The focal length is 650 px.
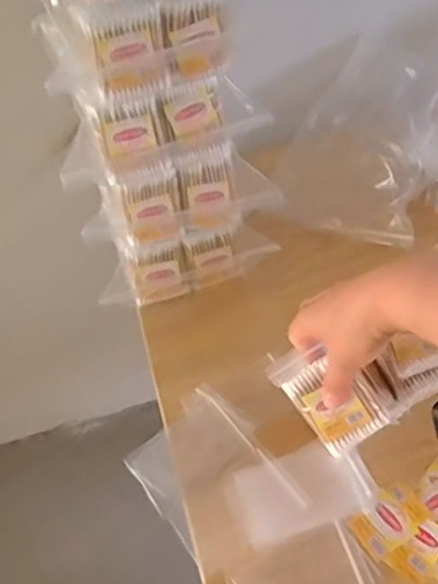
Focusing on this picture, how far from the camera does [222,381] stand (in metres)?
0.623

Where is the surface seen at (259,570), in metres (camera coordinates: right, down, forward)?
(0.031, 0.212, 0.487)

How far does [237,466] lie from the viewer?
541 mm

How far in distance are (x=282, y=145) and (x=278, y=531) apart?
44.8 centimetres

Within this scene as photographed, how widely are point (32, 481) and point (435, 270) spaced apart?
0.958m

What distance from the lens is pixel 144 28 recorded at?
0.496 metres

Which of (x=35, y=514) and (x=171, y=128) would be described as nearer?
(x=171, y=128)

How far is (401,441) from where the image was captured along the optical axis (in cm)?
54.9

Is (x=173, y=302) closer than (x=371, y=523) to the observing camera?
No

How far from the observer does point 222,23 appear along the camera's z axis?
1.688 feet

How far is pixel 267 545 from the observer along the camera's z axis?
497 millimetres

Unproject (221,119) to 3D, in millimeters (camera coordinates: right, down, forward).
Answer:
(3, -152, 580)

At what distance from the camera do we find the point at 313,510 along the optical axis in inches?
20.02

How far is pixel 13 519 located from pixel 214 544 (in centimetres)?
74.3

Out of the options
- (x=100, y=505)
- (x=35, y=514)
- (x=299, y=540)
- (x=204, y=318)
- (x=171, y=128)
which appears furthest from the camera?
(x=35, y=514)

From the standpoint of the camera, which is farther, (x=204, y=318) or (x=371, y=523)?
(x=204, y=318)

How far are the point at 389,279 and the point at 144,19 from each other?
268 mm

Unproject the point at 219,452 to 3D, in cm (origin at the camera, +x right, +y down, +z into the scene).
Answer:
(0.1, 13.7, 55.3)

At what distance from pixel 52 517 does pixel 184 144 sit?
0.788 meters

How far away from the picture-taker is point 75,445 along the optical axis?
3.771ft

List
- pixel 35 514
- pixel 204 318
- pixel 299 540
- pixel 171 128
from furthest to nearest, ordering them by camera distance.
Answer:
1. pixel 35 514
2. pixel 204 318
3. pixel 171 128
4. pixel 299 540

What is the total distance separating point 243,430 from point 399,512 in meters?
0.147

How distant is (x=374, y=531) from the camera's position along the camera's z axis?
49.6 cm
